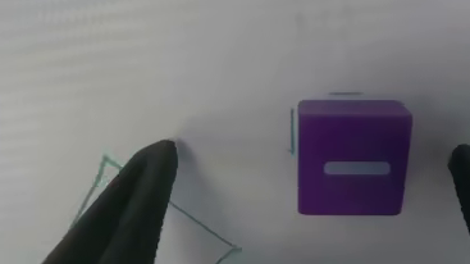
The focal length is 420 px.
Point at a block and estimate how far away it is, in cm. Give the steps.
Location: (352, 131)
Opposite edges: (299, 157), (407, 157)
Span in pixels = 407 − 299 = 108 px
Actual span ≈ 2.9 cm
Distance from the camera = focal length × actual span / span in pixels = 420 × 2.9 / 108 = 11.3 cm
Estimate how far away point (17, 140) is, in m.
0.129
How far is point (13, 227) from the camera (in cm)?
14.2
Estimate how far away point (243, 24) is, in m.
0.113
